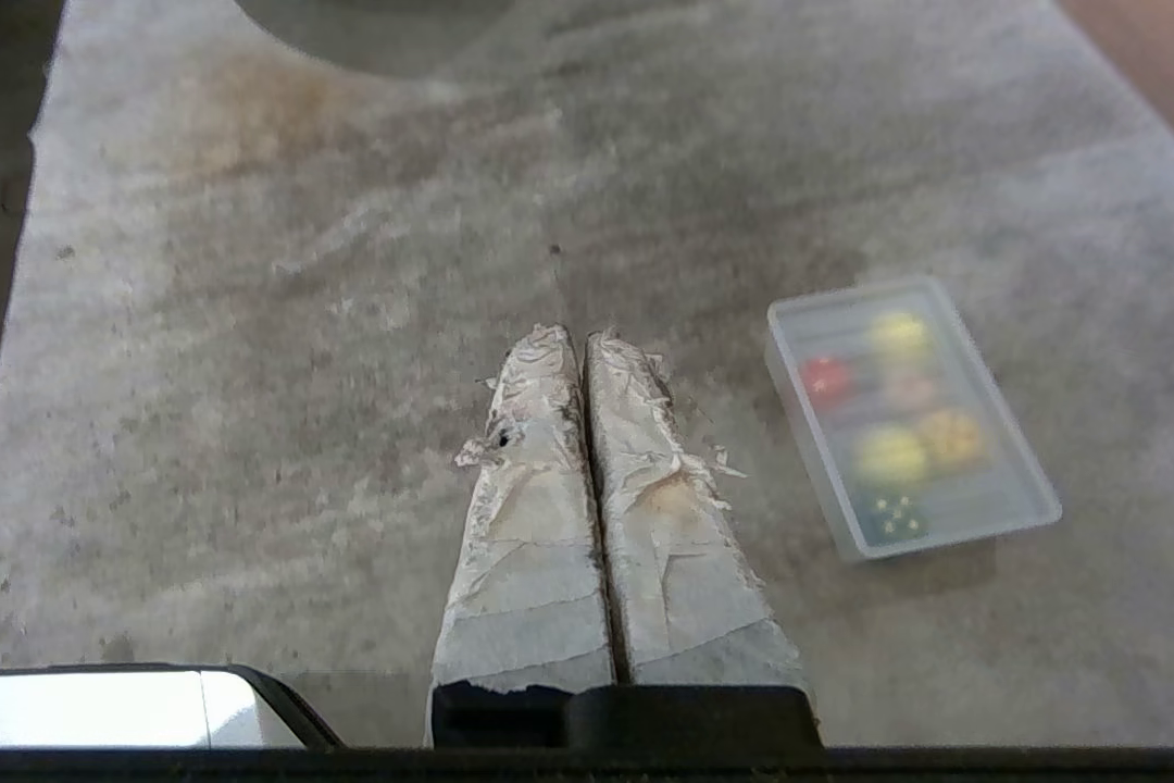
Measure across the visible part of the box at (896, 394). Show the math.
True span ≈ 27.3 cm
Edge pixels: (854, 287), (956, 544)
Span in pixels = √((956 − 854)² + (544 − 287)²) = 277 px
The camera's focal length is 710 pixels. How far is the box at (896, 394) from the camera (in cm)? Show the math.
Depth = focal length × true span ÷ span in pixels = 710 × 27.3 ÷ 277 = 70.0 cm
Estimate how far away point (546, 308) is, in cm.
83.6
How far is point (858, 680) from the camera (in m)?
0.632
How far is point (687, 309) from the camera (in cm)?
82.0
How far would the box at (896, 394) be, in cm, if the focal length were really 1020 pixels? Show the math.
Depth = focal length × true span ÷ span in pixels = 1020 × 27.3 ÷ 277 = 100.5 cm
